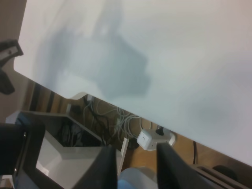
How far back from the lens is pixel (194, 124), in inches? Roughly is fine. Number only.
9

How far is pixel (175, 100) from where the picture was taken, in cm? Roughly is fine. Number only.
25

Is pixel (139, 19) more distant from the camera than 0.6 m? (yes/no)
No

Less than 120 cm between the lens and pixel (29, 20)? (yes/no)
Yes

